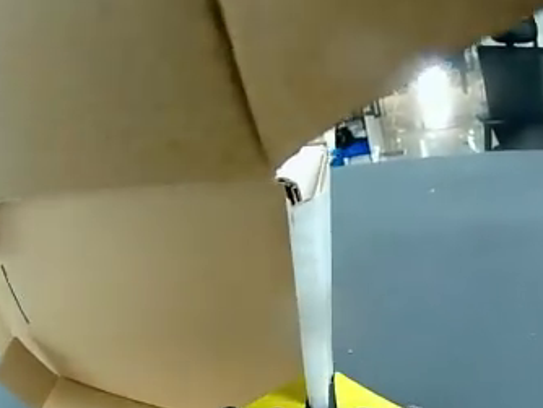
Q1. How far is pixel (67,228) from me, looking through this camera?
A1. 11.7 cm.

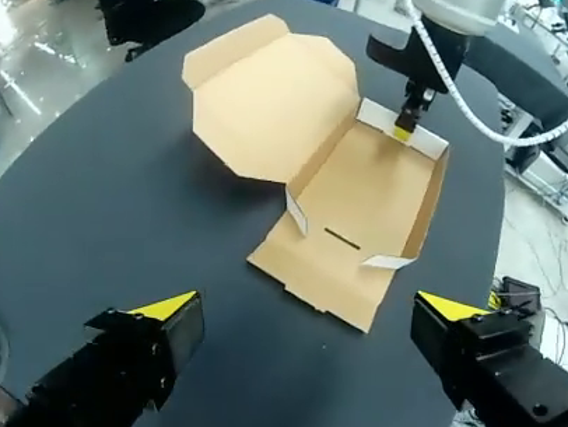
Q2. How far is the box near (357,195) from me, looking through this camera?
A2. 35.1 cm.

